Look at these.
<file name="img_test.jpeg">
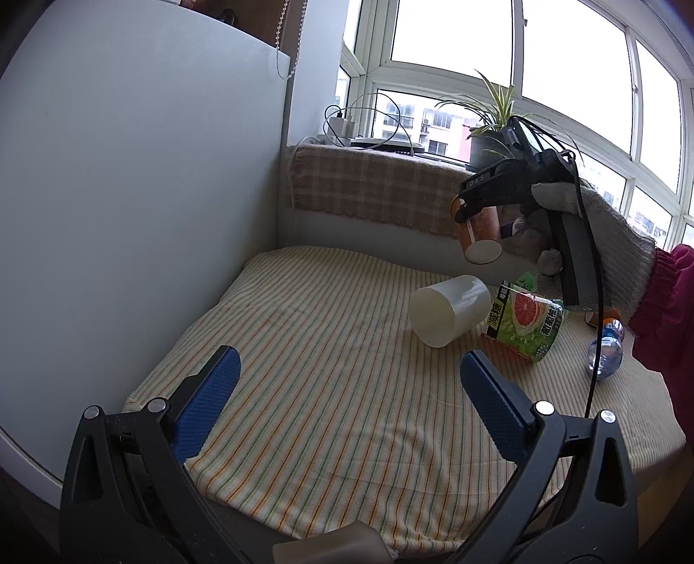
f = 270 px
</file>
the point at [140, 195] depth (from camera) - 20 centimeters.
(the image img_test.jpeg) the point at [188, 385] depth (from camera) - 7 centimeters.
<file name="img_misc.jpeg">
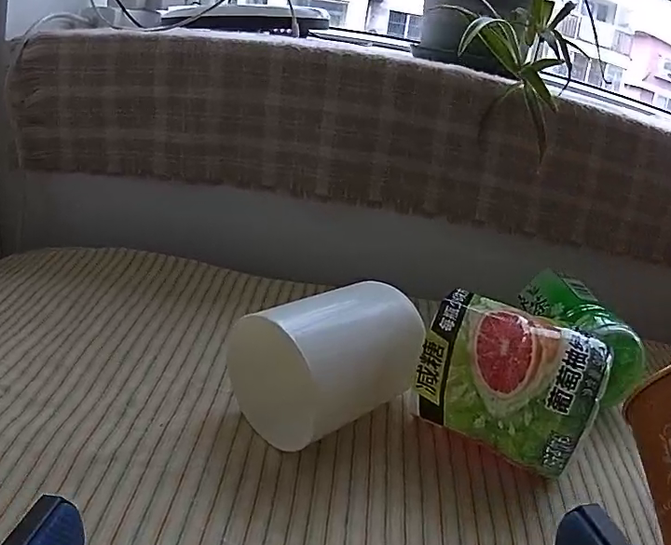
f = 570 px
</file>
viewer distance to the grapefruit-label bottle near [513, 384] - 27 centimeters.
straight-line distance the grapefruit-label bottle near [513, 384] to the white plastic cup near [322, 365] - 9 centimeters.
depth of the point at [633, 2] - 109 centimeters.
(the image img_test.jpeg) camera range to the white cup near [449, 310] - 27 centimeters.
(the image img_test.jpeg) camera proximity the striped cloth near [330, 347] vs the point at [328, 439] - The point at [328, 439].
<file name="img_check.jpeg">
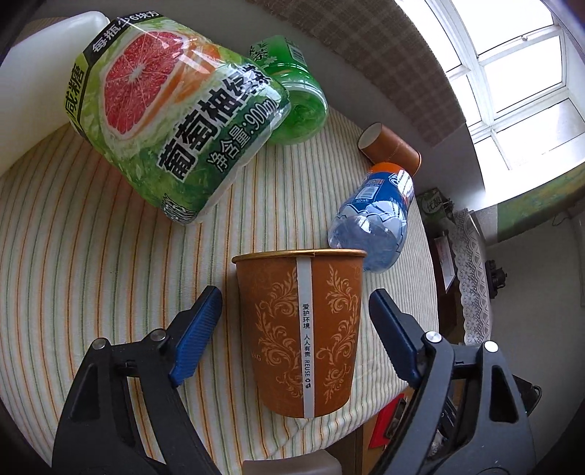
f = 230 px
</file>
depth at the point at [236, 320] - 12 centimeters.
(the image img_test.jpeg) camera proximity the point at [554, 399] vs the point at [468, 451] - The point at [468, 451].
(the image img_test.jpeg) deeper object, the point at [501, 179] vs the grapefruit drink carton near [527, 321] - The grapefruit drink carton near [527, 321].
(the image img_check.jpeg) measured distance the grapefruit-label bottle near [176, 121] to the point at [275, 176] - 12 centimeters.
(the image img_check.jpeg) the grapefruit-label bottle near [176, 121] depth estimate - 6 centimeters.
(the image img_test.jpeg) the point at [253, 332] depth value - 27 centimeters.
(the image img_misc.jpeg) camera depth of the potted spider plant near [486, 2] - 52 centimeters.
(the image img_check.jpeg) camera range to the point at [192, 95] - 6 centimeters.
